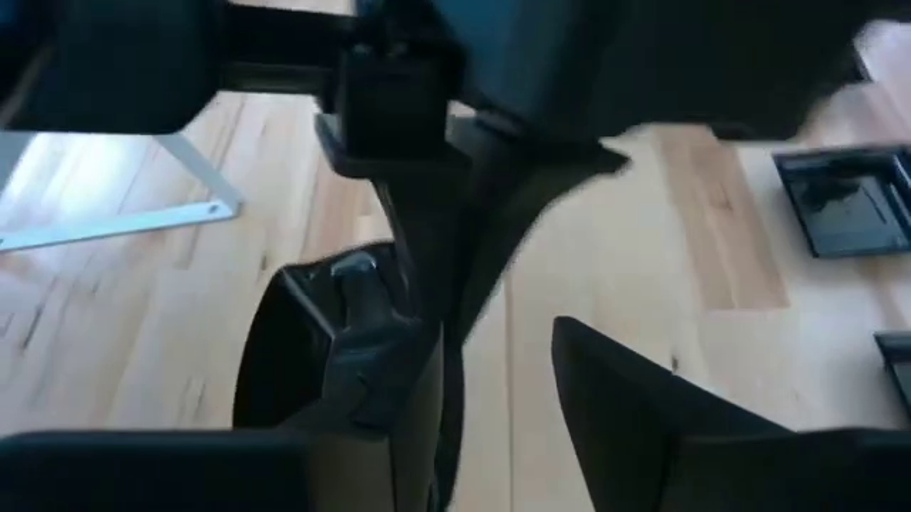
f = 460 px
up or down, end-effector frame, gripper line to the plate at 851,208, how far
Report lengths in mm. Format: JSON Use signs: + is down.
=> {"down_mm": -3}
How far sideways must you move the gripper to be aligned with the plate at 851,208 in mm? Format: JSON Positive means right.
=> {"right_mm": 184}
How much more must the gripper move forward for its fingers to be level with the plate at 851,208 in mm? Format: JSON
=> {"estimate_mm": 126}
